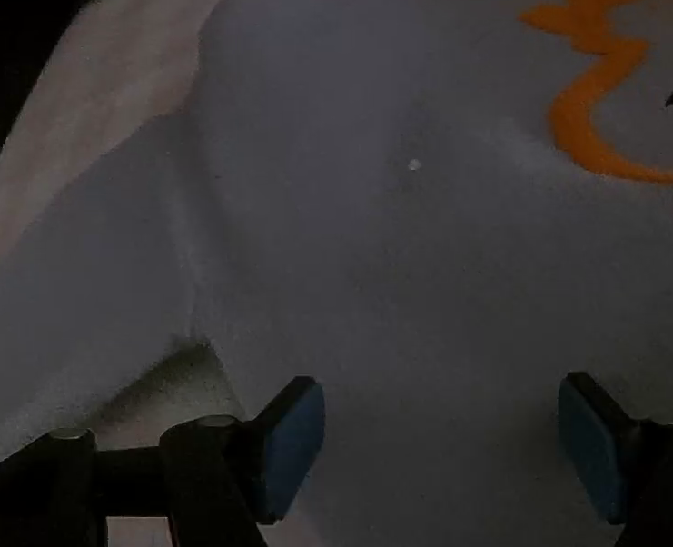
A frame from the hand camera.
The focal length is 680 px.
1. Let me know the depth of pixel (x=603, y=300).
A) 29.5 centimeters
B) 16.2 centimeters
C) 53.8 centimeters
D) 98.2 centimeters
B
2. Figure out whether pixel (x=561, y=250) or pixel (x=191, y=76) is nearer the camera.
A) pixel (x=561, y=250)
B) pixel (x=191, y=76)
A
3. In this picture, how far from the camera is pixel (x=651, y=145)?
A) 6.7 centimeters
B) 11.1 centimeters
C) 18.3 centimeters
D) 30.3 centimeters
C
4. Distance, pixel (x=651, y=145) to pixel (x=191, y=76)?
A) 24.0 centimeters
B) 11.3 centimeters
A
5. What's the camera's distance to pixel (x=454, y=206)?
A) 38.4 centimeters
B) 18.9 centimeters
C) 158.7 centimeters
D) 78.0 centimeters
B
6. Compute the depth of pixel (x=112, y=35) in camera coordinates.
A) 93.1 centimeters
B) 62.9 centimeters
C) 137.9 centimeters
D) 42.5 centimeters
D
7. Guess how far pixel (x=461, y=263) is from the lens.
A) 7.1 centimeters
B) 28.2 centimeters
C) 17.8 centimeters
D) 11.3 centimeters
C
